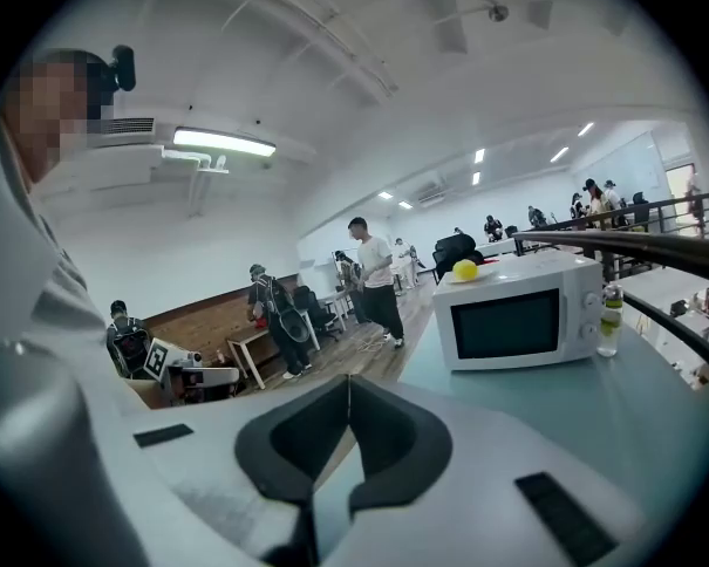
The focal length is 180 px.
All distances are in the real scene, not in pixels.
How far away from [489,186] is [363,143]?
16.840 ft

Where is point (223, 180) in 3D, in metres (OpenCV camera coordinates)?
(-2.112, -1.660, 2.242)

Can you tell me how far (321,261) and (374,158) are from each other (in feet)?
8.039

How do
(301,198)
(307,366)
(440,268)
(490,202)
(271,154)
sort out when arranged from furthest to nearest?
(490,202) → (301,198) → (307,366) → (271,154) → (440,268)

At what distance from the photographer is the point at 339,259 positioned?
137.93 inches

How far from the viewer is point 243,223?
2.745 metres

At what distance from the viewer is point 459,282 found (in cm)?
44.0

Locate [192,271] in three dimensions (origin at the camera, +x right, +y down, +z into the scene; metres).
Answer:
(-2.344, -0.184, 2.044)

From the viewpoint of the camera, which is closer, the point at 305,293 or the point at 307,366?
the point at 307,366

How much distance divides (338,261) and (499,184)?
5971 millimetres

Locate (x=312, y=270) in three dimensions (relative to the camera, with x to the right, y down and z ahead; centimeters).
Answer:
(-92.0, -29.4, 379.8)

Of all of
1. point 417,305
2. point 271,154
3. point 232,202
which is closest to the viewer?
point 271,154

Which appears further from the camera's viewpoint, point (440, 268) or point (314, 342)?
point (314, 342)

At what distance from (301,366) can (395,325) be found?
1384mm

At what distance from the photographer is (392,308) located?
2.124m

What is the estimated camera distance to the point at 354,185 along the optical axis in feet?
8.334

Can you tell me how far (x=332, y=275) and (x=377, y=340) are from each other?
2144 mm

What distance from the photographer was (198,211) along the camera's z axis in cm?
205.7

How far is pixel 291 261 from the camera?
3.418 metres

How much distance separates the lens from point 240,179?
2393mm

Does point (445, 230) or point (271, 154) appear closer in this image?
point (271, 154)

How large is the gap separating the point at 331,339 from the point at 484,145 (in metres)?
3.724

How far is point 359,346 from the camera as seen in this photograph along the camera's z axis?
8.440 ft
